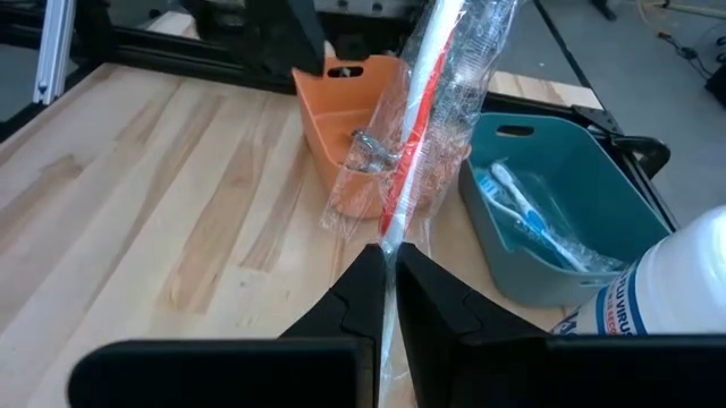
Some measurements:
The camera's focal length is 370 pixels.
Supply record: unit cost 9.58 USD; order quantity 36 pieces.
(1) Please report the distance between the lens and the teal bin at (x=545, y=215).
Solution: 40.7 centimetres
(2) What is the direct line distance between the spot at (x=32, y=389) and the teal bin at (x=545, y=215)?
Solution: 46.6 centimetres
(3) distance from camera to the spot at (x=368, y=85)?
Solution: 46.7 centimetres
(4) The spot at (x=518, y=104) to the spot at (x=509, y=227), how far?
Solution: 25.3 centimetres
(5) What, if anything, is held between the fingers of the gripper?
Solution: The gripper is holding a slender red and white item in clear plastic wrapping.
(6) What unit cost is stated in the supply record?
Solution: 9.58 USD
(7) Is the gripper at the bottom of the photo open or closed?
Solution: The gripper is closed.
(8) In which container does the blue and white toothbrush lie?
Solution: In the teal bin
